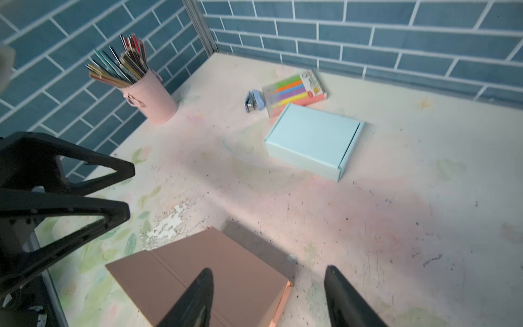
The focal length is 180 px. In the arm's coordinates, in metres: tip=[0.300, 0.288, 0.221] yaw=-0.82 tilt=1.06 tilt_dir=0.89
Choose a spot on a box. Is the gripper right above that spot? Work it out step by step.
Box: at (311, 138)
Where the gripper would land: (300, 291)
Error right in the picture ≈ 0.050 m
Error up in the picture ≈ 0.222 m
Picture right, in the arm's axes = (cos(yaw), sin(yaw)) = (cos(-0.82), sin(-0.82)) = (0.682, -0.731)
Picture up, in the arm's axes = (-sin(yaw), cos(yaw)) = (0.731, 0.682)
Move = error right * picture right + error up * picture up = 0.050 * (0.682, -0.731) + 0.222 * (0.731, 0.682) = (0.196, 0.115) m
Goal = tip + move = (0.300, 0.288) + (0.196, 0.115) = (0.496, 0.403) m
Distance to move = sqrt(0.196^2 + 0.115^2) = 0.227 m
Lined up (within 0.02 m)? 0.227 >= 0.02, so no
